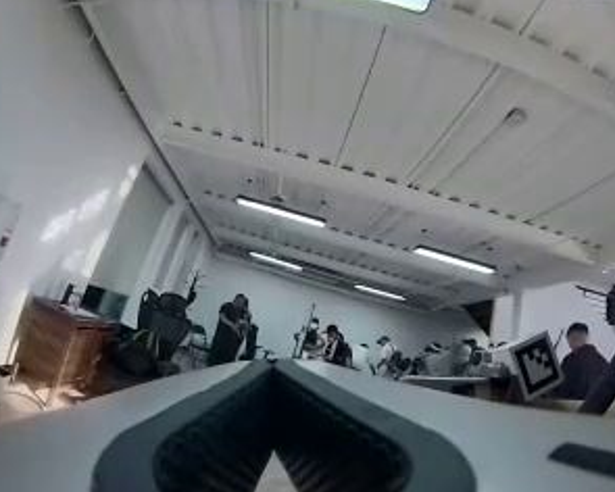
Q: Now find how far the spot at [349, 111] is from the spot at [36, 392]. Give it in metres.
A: ~3.45 m
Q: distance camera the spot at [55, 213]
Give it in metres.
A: ~2.16 m
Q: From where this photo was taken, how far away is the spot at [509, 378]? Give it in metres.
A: ~0.32 m
